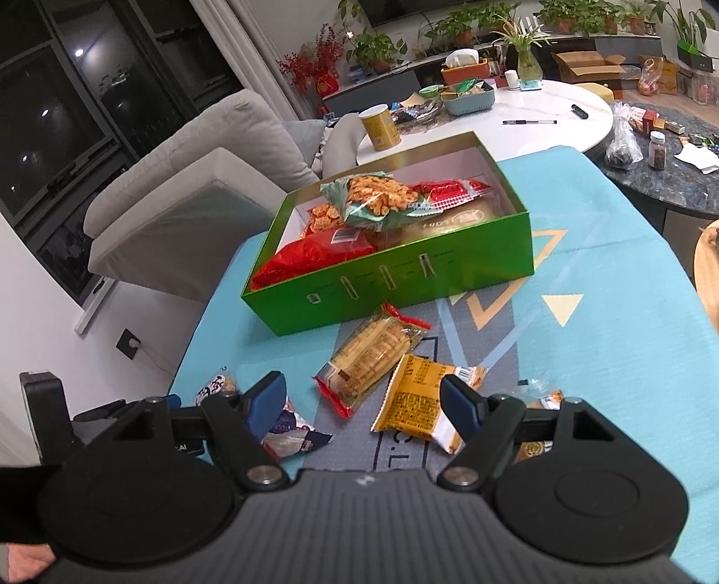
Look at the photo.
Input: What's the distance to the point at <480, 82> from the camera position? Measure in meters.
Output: 0.853 m.
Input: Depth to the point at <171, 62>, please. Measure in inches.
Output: 53.7 in.
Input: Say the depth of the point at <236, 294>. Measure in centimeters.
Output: 46.5 cm.
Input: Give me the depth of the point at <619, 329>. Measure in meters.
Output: 0.204 m.
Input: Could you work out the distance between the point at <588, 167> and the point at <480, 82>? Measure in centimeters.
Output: 73.2 cm.
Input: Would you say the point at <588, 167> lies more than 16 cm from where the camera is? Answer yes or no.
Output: Yes.
